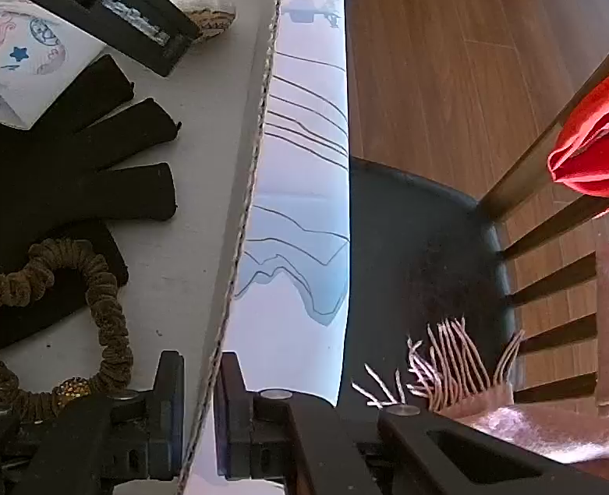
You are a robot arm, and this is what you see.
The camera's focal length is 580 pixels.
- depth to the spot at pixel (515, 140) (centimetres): 118.9
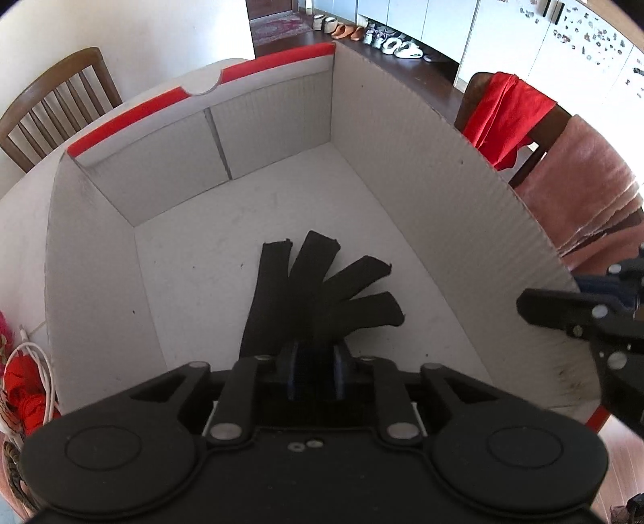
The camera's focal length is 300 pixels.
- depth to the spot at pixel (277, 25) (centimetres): 189.3
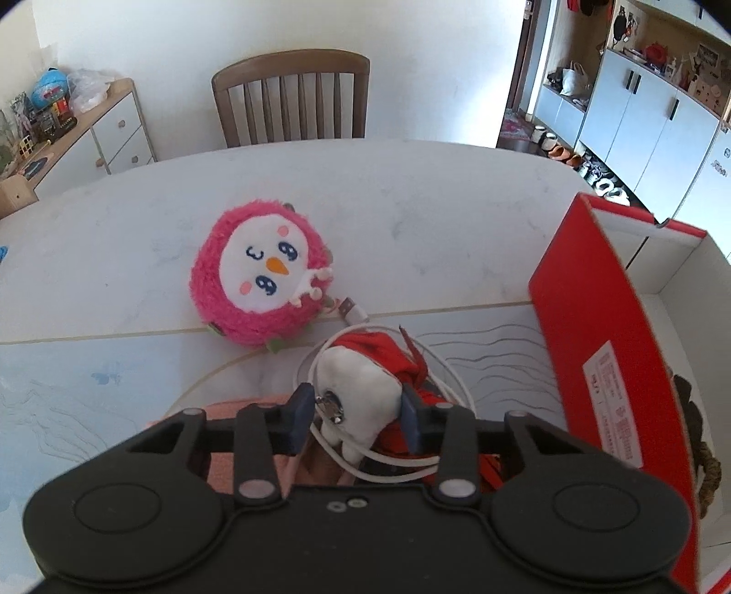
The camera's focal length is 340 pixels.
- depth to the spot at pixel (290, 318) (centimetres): 20.9
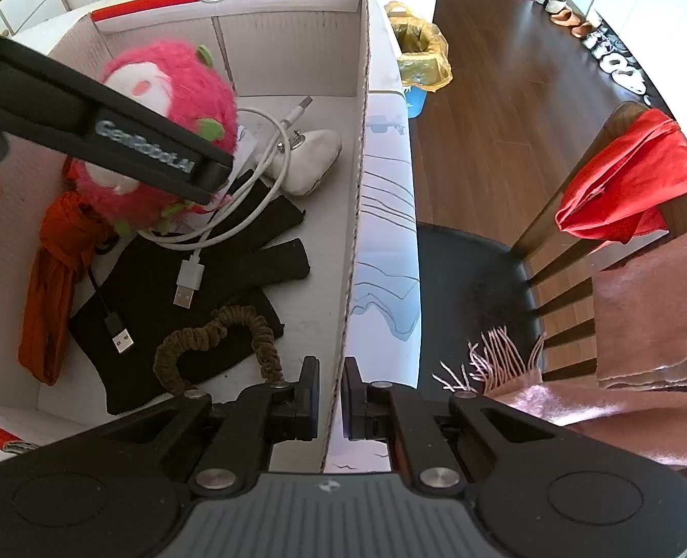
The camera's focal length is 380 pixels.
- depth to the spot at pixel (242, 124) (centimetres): 26.7
